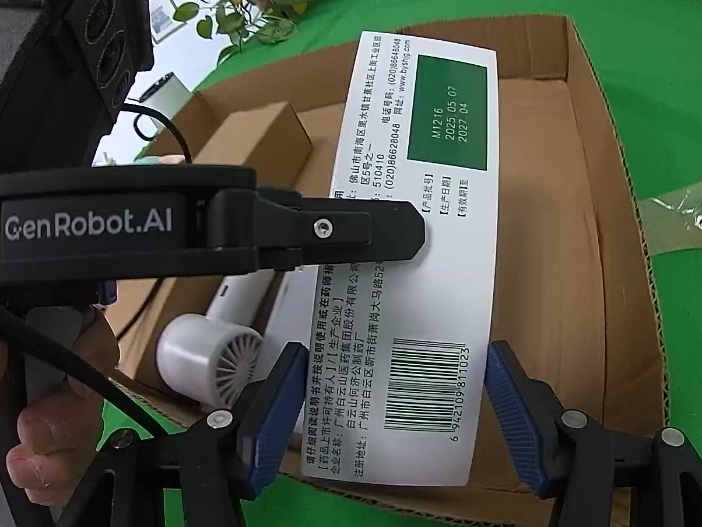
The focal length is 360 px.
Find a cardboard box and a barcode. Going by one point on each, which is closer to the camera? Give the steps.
Cardboard box: at (575, 306), depth: about 20.2 cm
Barcode: at (423, 369), depth: about 11.9 cm
Compare the depths: 11.9 < 20.2
Closer to the camera: barcode
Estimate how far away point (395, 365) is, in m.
0.119
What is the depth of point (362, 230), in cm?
10.8
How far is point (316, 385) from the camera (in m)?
0.117
